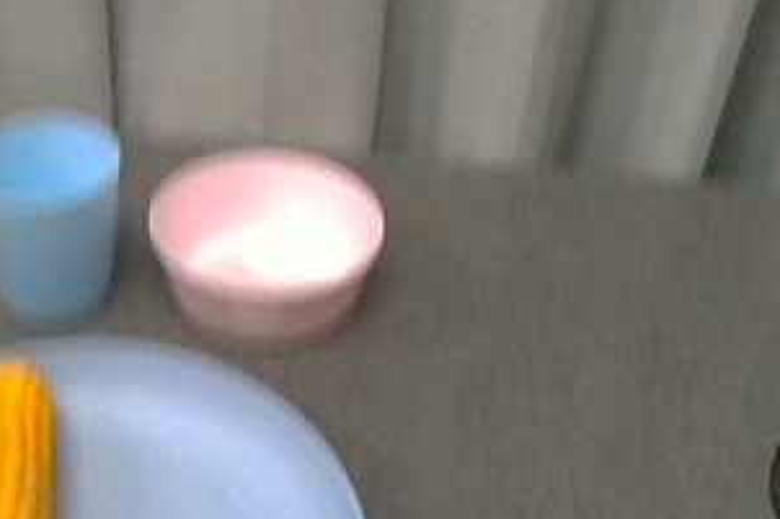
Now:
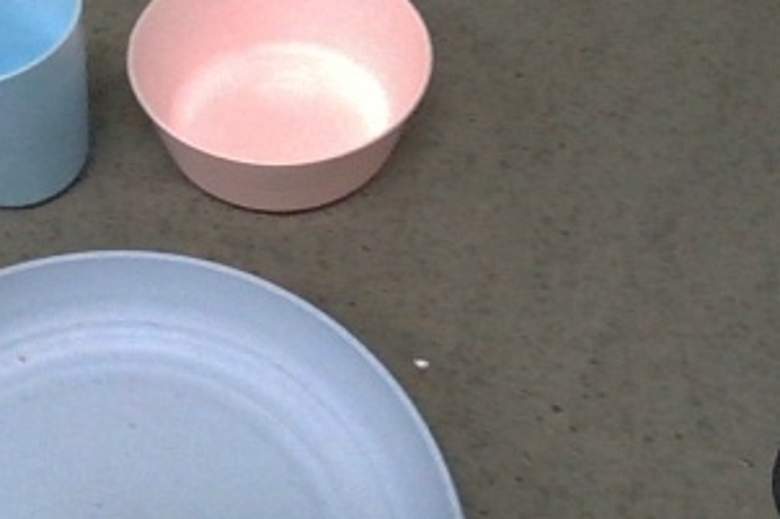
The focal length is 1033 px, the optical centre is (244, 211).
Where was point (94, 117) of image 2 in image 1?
[117, 267]
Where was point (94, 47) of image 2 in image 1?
[123, 219]
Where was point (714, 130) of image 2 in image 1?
[614, 317]
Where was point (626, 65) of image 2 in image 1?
[548, 267]
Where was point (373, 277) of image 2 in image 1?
[325, 395]
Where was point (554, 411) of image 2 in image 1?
[460, 502]
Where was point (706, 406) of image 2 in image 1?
[586, 510]
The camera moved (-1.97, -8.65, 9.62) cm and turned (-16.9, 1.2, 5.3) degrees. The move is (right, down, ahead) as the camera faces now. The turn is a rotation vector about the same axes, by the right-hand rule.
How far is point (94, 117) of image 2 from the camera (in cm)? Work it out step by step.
In image 1: (117, 267)
Lens distortion: small
Without the rotation = (117, 267) rotated by (16.9, -1.2, -5.3) degrees = (83, -29)
Disparity in y = -29 - 117 = -146 px
Pixels from centre = -29 - 211 = -240 px
Depth = (focal length * move down - pixels from centre * move ahead) / disparity = (1033 * (-8.65) - (-240) * 9.62) / (-146) = (-8935.45 - (-2308.8)) / (-146) = -6626.65 / (-146) = 45.4 cm
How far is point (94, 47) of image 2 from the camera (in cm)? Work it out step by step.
In image 1: (123, 219)
Lens distortion: small
Without the rotation = (123, 219) rotated by (16.9, -1.2, -5.3) degrees = (82, -81)
Disparity in y = -81 - 47 = -128 px
Pixels from centre = -81 - 211 = -292 px
Depth = (focal length * move down - pixels from centre * move ahead) / disparity = (1033 * (-8.65) - (-292) * 9.62) / (-128) = (-8935.45 - (-2809.04)) / (-128) = -6126.41 / (-128) = 47.9 cm
